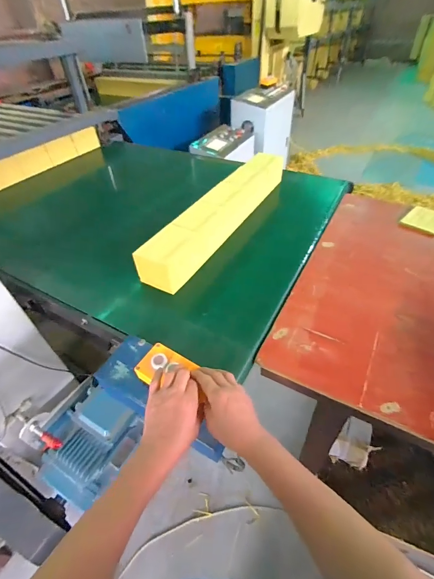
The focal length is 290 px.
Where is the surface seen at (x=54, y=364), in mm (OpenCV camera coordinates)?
(-558, 258, 1003)

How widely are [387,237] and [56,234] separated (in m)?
1.78

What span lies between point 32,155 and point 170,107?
131.6 centimetres

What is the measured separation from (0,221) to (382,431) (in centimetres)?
192.4

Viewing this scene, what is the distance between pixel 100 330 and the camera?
74.9 cm

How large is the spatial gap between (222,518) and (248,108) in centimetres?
241.0

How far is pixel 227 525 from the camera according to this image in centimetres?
110.6

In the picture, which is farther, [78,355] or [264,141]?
[264,141]

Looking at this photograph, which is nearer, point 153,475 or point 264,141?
point 153,475

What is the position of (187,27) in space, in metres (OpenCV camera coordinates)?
(-0.220, -1.933, 2.152)

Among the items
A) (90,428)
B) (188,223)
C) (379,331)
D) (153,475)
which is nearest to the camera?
(153,475)

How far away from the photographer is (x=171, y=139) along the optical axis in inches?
97.92

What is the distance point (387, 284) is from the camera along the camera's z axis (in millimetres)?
808

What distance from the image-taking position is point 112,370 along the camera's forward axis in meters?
0.62

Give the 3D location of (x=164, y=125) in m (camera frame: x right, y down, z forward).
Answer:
(-0.431, -1.347, 2.400)

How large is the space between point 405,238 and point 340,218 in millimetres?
215

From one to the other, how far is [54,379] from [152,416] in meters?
0.77

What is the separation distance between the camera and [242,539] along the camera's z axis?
1.07 meters

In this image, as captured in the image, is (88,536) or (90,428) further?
(90,428)

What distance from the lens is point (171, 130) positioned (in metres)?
2.45

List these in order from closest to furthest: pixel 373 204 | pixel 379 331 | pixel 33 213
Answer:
pixel 379 331, pixel 373 204, pixel 33 213

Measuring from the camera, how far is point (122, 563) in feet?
3.38

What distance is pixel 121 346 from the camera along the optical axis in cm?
66.2
